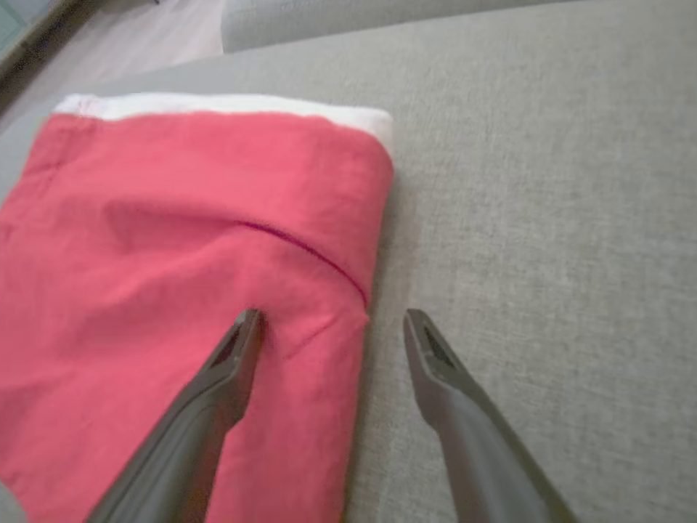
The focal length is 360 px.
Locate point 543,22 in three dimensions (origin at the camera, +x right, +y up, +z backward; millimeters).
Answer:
(114, 140, -222)

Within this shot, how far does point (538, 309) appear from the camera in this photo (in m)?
0.123

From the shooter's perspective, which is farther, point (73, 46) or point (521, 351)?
point (73, 46)

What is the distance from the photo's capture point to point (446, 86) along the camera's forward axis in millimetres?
200

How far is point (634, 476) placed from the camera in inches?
3.72

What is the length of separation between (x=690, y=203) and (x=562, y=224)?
1.74 inches

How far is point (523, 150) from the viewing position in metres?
0.162

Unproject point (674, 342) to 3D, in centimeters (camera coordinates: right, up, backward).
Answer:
(9.9, -2.5, -10.9)

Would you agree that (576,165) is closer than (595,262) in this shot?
No

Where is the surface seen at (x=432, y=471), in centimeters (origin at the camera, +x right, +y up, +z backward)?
(2.6, -6.4, -10.5)

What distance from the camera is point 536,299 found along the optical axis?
125 millimetres

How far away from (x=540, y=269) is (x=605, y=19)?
17.9 centimetres

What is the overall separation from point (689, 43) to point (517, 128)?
106mm

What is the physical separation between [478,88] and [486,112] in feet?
0.066

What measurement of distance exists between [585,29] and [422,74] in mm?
92

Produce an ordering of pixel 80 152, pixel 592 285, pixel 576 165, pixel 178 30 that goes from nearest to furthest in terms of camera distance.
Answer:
pixel 592 285 → pixel 576 165 → pixel 80 152 → pixel 178 30

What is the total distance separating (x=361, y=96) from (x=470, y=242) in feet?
0.390

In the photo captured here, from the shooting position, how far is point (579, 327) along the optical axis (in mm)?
117

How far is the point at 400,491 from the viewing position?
0.104m

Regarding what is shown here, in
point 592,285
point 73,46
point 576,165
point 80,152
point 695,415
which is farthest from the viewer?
point 73,46

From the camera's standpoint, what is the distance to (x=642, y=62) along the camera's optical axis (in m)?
0.182

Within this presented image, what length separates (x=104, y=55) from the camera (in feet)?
4.426

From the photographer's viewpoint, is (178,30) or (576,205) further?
(178,30)
